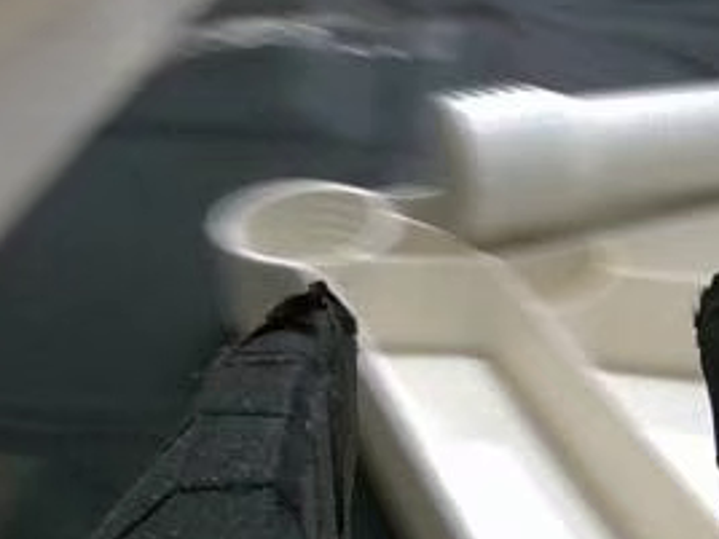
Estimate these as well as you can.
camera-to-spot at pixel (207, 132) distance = 486 millimeters
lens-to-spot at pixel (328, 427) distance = 87 millimeters
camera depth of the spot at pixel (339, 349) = 97 millimeters
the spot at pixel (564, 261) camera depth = 306 millimeters
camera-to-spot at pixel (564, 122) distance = 307 millimeters
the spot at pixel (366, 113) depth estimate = 495 millimeters
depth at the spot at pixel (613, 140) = 310 millimeters
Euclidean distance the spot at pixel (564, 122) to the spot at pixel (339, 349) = 224 millimeters
